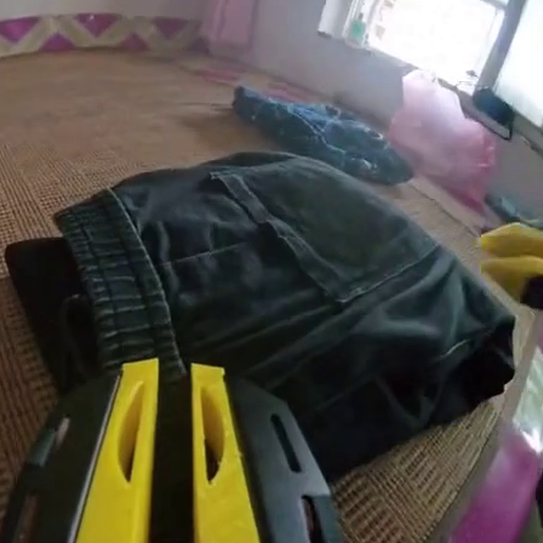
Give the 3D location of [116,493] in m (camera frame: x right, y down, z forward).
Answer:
(-0.032, 0.048, 0.058)

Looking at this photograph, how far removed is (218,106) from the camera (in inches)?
29.64

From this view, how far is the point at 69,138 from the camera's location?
1.414 ft

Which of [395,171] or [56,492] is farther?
[395,171]

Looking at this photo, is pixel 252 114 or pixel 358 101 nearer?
pixel 252 114

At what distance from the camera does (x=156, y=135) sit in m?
0.507

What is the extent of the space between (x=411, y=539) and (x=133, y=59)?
1.508m

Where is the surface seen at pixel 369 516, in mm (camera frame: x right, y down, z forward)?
(70, 143, 176)

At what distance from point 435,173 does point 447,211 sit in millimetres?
244

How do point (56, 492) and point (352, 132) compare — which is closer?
point (56, 492)

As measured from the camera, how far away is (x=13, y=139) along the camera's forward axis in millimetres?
396

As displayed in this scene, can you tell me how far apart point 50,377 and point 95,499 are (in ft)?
0.449

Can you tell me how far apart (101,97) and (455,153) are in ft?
2.901

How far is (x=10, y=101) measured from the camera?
0.550 m

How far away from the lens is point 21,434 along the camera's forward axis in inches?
5.15

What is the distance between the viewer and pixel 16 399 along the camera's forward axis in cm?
14.4

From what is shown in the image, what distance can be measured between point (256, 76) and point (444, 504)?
1501 millimetres

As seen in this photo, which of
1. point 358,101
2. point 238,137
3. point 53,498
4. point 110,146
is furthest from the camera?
point 358,101

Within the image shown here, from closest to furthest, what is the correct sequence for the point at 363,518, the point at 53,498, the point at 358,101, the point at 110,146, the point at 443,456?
the point at 53,498 < the point at 363,518 < the point at 443,456 < the point at 110,146 < the point at 358,101

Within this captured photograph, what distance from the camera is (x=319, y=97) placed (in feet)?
4.429

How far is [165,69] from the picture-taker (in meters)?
1.047

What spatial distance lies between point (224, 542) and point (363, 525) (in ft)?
0.541

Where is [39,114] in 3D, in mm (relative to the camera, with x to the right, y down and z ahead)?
(-379, -307, 497)
